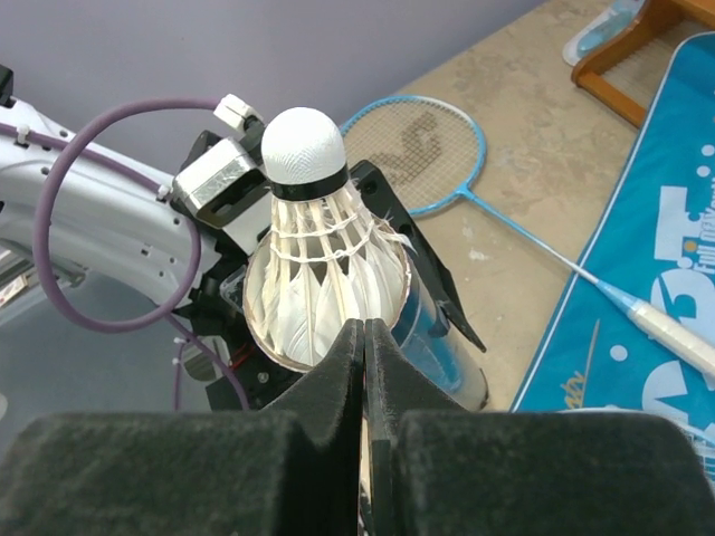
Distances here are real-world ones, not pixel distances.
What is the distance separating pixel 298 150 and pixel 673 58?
622mm

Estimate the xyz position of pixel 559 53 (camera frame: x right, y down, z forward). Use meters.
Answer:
(0.295, -0.314, 0.702)

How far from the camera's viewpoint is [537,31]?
2.409 ft

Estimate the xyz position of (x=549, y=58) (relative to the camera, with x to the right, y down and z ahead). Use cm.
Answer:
(28.0, -30.6, 70.2)

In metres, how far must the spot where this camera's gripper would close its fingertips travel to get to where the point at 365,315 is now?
0.013

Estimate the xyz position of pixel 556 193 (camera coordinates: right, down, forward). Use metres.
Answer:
(0.249, -0.093, 0.599)

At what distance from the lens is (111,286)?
0.778 metres

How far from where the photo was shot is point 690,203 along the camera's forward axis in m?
0.505

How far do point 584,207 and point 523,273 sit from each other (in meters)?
0.113

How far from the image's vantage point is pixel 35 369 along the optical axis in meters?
0.751

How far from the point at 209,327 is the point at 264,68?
39.2 cm

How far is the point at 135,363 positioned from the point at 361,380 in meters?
0.680

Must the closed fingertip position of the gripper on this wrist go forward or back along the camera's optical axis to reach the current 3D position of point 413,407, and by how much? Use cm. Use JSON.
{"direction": "back", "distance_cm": 6.9}

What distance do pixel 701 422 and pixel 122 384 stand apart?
693 mm

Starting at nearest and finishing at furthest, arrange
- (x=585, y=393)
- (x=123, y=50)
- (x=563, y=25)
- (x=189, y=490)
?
(x=189, y=490), (x=585, y=393), (x=123, y=50), (x=563, y=25)

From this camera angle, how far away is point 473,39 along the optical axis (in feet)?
2.637

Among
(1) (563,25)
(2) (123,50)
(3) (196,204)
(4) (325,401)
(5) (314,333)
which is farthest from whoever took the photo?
(1) (563,25)

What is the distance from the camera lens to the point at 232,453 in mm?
32

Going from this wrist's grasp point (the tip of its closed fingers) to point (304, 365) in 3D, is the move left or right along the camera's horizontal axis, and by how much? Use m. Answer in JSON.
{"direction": "left", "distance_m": 0.020}

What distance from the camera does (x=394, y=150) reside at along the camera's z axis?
713 mm

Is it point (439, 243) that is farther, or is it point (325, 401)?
point (439, 243)

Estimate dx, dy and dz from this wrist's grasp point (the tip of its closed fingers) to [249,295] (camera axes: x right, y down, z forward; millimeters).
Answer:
(-42, -7, 33)

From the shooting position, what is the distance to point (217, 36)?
649 millimetres

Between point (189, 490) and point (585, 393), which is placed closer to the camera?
point (189, 490)

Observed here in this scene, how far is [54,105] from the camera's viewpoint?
25.03 inches

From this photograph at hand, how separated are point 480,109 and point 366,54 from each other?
0.659ft

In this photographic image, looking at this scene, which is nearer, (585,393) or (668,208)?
(585,393)
